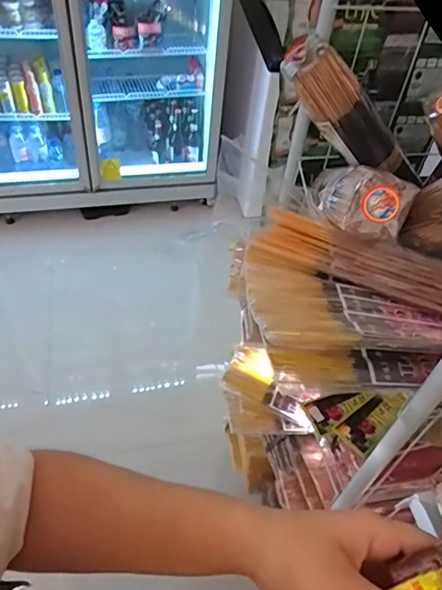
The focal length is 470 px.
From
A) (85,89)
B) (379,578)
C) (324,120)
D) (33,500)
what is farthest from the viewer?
(85,89)

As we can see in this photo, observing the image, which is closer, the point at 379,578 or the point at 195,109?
the point at 379,578

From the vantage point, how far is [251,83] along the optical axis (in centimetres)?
193.5

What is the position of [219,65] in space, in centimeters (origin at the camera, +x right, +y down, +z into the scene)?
(-0.7, -89.3, 183.4)

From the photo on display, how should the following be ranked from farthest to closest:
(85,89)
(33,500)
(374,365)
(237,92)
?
(237,92)
(85,89)
(374,365)
(33,500)

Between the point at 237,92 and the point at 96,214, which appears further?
the point at 96,214

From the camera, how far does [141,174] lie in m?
2.034

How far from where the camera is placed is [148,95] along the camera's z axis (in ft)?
6.584

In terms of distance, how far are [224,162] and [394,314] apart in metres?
1.712

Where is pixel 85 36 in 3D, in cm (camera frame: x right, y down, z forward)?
(-48.8, -93.2, 169.8)

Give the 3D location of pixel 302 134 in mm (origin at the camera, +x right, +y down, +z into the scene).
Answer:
(127, -249, 730)

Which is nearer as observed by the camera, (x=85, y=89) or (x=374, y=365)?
(x=374, y=365)

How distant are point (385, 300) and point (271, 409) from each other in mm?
452

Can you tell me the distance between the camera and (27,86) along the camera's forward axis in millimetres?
1794

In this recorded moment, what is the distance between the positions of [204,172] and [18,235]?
2.969 ft

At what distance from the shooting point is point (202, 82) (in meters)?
1.962

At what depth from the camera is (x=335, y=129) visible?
649mm

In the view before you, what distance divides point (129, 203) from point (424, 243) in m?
1.726

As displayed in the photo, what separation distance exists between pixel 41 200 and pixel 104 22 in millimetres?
746

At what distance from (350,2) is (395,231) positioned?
13.35 inches

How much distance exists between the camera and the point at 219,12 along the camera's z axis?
1695 mm

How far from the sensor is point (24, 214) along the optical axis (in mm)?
2073

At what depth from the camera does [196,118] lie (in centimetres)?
203.7
